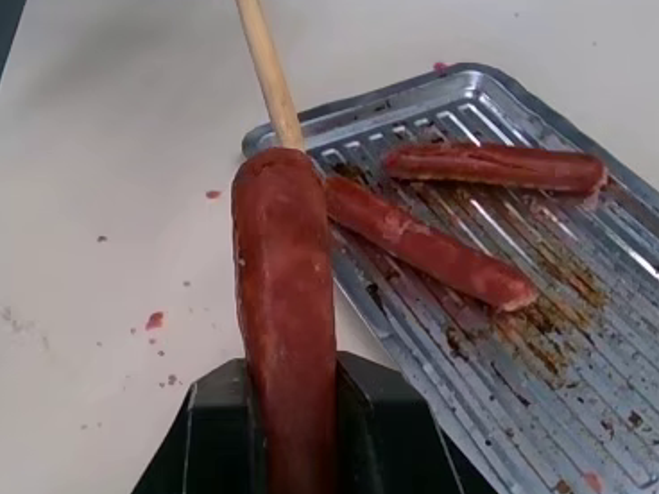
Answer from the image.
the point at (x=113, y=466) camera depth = 0.21 meters
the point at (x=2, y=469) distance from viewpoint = 0.20 meters
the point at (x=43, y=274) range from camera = 0.26 meters
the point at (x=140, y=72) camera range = 0.34 meters
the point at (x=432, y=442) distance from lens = 0.07 meters
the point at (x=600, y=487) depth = 0.21 meters
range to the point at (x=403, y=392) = 0.08 meters
